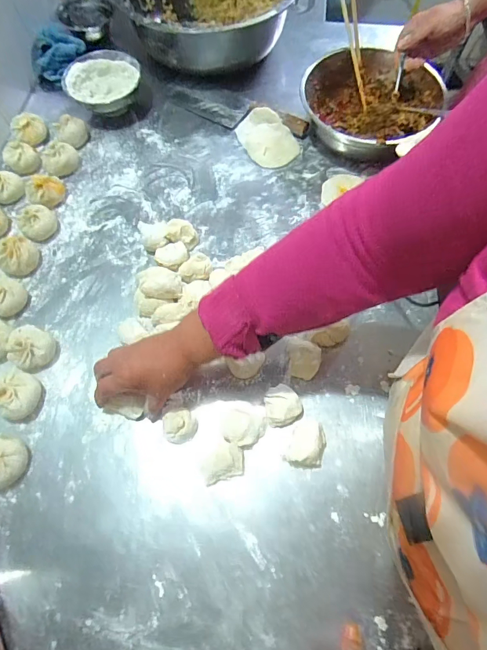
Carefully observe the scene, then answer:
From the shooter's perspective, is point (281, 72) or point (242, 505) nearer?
point (242, 505)

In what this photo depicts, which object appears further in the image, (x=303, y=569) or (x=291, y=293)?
(x=303, y=569)

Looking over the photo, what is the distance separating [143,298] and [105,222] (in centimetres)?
18.4

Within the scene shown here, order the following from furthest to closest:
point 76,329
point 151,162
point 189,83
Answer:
point 189,83
point 151,162
point 76,329

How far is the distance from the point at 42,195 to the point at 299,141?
46.5 cm

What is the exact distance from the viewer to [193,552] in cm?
45.4

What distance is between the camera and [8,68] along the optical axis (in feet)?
2.44

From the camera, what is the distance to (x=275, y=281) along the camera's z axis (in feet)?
1.20

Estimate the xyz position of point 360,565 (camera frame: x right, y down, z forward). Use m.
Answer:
(0.140, 0.287, 0.449)

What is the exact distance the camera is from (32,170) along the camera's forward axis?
0.68 m

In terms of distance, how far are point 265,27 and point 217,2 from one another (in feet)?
0.65

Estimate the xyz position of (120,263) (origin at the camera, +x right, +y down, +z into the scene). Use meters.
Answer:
(-0.200, -0.100, 0.615)

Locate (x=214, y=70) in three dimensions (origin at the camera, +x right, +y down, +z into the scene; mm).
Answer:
(-58, -511, 752)

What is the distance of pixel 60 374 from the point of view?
0.54 m

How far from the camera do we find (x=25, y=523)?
0.47m

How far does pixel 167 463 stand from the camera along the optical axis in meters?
0.49

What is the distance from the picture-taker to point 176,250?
0.60m

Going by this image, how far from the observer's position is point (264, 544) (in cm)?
45.7

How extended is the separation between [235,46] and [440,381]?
741mm

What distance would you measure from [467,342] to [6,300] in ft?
1.91

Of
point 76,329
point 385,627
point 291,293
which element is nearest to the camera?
point 291,293

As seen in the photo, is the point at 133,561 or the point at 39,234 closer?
the point at 133,561

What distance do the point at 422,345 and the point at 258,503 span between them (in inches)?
10.84
